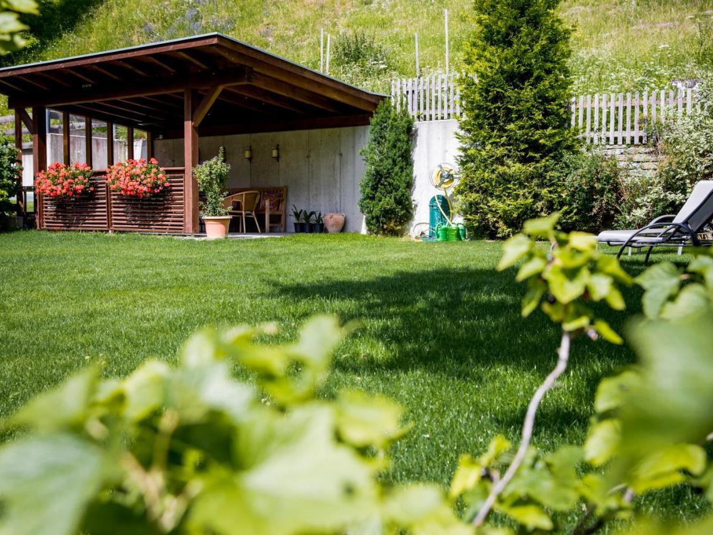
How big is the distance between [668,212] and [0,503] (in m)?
9.33

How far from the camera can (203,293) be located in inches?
177

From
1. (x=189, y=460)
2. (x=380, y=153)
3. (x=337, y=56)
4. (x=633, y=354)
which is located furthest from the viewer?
(x=337, y=56)

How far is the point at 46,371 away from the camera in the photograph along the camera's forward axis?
263cm

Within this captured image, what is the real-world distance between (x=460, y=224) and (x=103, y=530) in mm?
10697

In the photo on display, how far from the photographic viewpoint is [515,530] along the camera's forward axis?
1.28 m

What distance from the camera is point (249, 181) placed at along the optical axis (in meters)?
14.3

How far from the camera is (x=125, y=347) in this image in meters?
2.99

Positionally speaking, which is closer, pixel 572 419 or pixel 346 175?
pixel 572 419

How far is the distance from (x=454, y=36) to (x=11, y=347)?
20085 millimetres

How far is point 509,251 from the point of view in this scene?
2.34 ft

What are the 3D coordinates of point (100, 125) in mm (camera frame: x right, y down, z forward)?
(-9156, -5073, 22271)

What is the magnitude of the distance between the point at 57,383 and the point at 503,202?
27.6 feet

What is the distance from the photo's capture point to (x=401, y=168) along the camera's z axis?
1127 cm

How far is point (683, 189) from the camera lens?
8989mm

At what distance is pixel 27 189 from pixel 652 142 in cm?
1129

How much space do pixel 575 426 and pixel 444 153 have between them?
9783mm

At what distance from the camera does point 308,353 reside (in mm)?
400

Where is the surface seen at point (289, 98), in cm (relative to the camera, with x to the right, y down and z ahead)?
(-128, -322, 1180)

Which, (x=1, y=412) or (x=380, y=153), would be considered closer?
(x=1, y=412)

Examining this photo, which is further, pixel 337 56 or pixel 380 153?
pixel 337 56

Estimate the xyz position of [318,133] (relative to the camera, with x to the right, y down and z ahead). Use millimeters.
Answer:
(-791, -2823, 13040)

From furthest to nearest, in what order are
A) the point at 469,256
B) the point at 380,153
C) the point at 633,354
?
1. the point at 380,153
2. the point at 469,256
3. the point at 633,354
